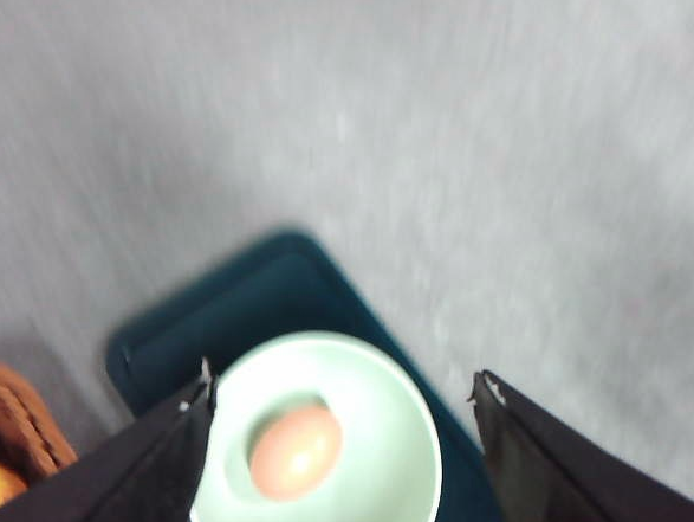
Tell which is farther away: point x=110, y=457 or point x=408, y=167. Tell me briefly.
Between point x=110, y=457 and point x=408, y=167, the one lying at greater depth is point x=408, y=167.
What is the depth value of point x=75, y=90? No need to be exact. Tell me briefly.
The depth of point x=75, y=90 is 43cm.
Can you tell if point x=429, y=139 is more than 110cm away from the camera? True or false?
False
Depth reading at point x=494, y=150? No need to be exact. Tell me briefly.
Point x=494, y=150 sits 46cm from the camera.
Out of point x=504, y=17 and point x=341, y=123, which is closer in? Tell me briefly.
Checking point x=504, y=17 against point x=341, y=123, the one with less depth is point x=341, y=123.
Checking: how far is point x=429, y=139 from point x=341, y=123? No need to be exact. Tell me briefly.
Straight-line distance, point x=429, y=139 to point x=341, y=123: 8cm.
